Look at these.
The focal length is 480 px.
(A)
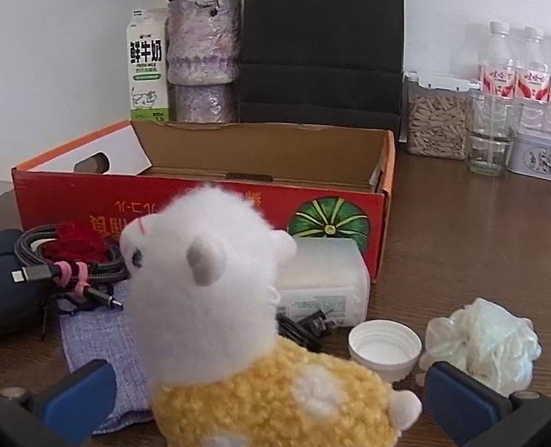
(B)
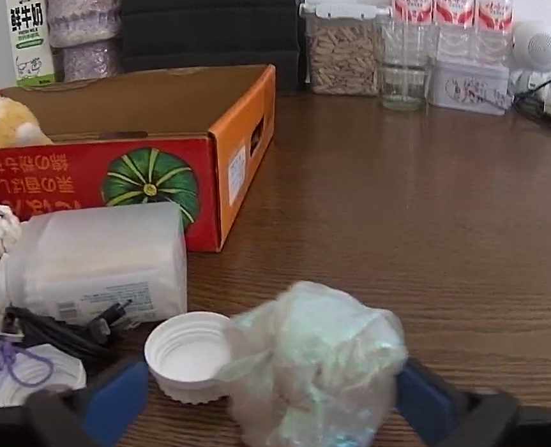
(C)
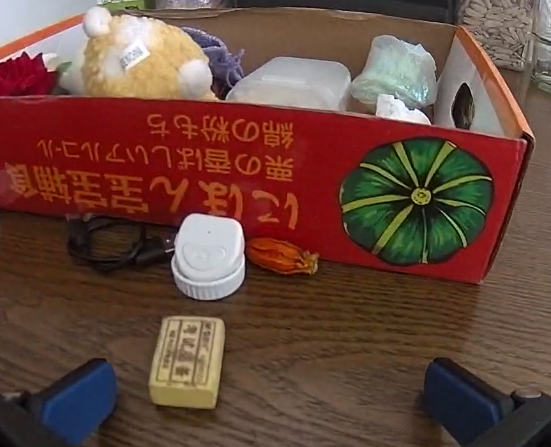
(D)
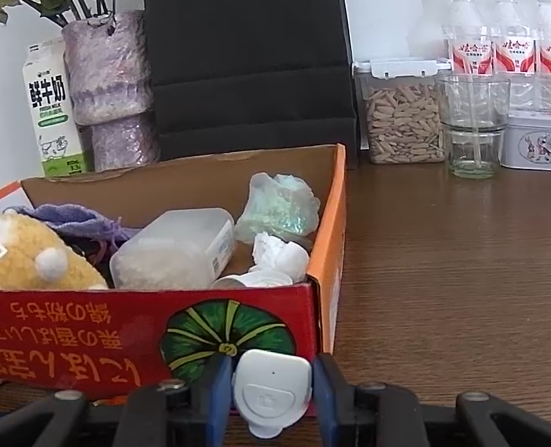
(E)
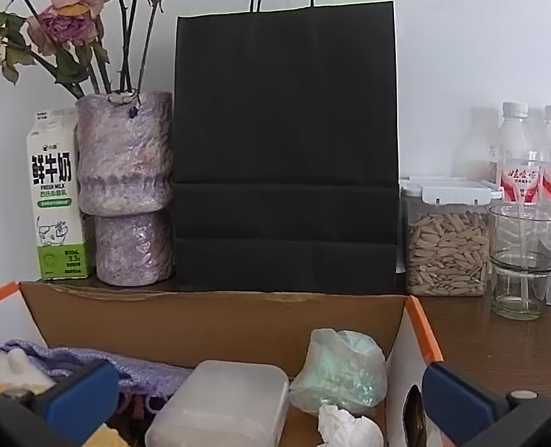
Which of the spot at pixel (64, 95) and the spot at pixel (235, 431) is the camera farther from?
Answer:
the spot at pixel (64, 95)
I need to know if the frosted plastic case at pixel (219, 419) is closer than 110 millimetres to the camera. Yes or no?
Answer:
no
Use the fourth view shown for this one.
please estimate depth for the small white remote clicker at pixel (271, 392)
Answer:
120 millimetres
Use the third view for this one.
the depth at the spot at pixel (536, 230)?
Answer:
235 millimetres
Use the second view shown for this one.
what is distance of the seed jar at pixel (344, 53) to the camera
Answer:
608 millimetres
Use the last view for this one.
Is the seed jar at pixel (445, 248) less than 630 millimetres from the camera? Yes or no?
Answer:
yes
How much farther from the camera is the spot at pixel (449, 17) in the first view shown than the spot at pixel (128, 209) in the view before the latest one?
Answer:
280 millimetres
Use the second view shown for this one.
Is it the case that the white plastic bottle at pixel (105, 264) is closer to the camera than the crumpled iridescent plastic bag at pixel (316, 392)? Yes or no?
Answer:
no
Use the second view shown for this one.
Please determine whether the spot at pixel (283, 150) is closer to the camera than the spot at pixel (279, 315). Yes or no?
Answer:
no
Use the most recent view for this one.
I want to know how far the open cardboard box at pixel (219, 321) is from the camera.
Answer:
351 millimetres
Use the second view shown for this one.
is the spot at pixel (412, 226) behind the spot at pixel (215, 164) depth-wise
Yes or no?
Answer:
yes
